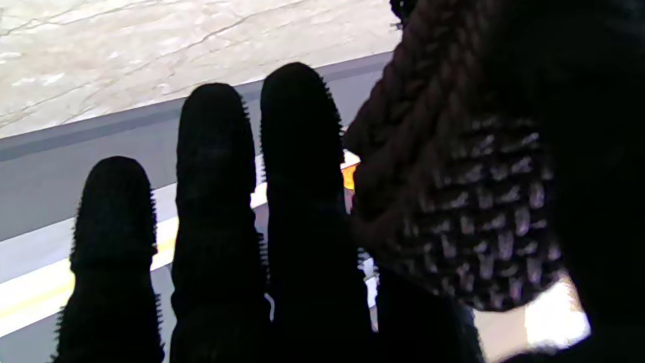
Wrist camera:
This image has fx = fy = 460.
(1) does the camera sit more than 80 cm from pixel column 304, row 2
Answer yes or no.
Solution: no
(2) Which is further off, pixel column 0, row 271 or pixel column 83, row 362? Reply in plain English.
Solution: Probably pixel column 0, row 271.
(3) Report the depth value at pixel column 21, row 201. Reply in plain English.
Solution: I'd estimate 37.4 cm.
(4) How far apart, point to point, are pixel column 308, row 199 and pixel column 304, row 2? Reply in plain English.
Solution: Around 28.3 cm.
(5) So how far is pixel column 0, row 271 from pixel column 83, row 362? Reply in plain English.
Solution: approx 32.7 cm
